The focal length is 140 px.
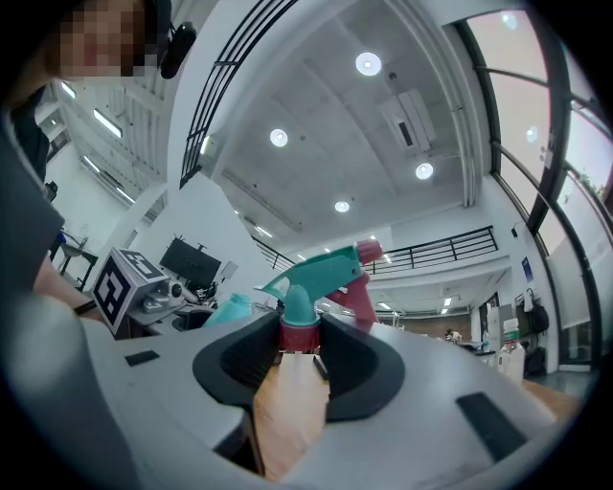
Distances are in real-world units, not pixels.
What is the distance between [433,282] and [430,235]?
133.4cm

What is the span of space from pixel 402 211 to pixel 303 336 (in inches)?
200.78

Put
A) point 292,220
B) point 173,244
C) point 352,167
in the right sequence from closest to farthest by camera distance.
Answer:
point 173,244, point 352,167, point 292,220

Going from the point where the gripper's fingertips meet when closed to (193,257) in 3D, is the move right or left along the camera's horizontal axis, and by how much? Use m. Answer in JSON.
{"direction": "left", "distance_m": 2.113}

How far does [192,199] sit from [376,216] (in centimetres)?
543.0

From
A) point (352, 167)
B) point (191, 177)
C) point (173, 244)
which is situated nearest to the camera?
point (173, 244)

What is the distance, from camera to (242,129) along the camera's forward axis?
328.0cm

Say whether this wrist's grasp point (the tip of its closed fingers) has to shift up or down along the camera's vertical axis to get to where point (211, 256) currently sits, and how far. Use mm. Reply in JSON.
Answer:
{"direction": "down", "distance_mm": 229}

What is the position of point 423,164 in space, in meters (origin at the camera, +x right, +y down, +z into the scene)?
(2.938, -1.930, 2.658)

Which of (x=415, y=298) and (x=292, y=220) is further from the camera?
(x=292, y=220)

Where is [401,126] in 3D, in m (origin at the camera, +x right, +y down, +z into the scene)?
(2.011, -2.379, 2.130)

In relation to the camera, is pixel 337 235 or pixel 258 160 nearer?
pixel 258 160

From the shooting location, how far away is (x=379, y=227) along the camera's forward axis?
465.0 centimetres

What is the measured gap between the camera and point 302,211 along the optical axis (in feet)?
17.102

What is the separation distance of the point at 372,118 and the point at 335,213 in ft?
10.227

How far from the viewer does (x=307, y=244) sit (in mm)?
6404

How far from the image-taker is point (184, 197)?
2.683 metres

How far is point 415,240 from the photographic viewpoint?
11.583ft

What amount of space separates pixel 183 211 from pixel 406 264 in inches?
220.27

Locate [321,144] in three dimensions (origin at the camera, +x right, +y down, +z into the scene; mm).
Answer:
(488, -2669, 3431)

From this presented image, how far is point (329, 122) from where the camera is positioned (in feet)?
9.772

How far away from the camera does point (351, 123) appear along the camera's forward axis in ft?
9.554

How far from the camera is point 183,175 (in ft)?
8.669

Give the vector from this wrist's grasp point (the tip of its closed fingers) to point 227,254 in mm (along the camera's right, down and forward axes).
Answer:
(-1703, 195, 2946)

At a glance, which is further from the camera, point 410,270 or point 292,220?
point 292,220

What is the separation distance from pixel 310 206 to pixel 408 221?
3268 millimetres

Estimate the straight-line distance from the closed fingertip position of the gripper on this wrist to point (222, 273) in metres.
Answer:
3.275
